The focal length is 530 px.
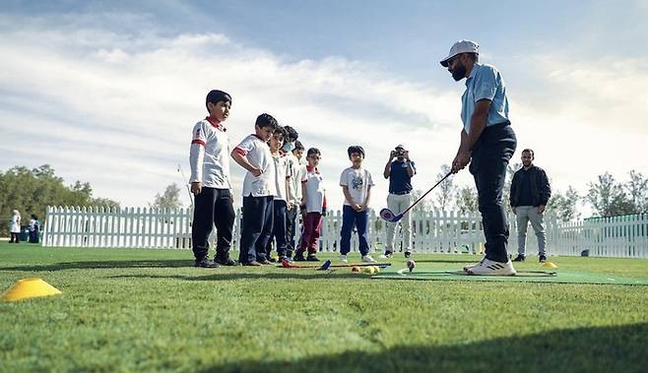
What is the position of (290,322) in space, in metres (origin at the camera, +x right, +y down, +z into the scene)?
(-0.15, 0.60, 2.36)

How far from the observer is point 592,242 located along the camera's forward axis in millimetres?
20812

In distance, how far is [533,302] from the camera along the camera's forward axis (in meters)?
3.10

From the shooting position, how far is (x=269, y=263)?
7.86 m

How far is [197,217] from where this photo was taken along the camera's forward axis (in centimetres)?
625

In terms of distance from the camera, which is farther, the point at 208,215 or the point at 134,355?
the point at 208,215

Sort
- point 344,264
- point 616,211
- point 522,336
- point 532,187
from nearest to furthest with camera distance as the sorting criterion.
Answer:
point 522,336, point 344,264, point 532,187, point 616,211

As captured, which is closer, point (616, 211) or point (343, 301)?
point (343, 301)

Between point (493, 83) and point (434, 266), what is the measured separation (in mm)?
2892

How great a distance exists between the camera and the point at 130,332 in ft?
7.04

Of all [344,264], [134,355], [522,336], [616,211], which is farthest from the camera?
[616,211]

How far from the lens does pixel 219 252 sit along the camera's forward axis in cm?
670

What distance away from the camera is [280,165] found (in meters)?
8.18

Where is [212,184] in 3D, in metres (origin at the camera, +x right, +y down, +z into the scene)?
(-1.32, -0.02, 6.27)

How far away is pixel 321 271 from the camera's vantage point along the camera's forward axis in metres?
5.93

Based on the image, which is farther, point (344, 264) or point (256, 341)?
point (344, 264)

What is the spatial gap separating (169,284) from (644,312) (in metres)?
3.07

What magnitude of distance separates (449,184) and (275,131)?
39823 millimetres

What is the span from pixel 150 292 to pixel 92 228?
17.7 meters

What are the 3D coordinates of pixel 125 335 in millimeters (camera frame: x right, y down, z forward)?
(-778, 583, 2088)

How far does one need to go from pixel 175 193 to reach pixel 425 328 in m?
70.0

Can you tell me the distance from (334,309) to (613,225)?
20301 mm

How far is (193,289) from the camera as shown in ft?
12.0
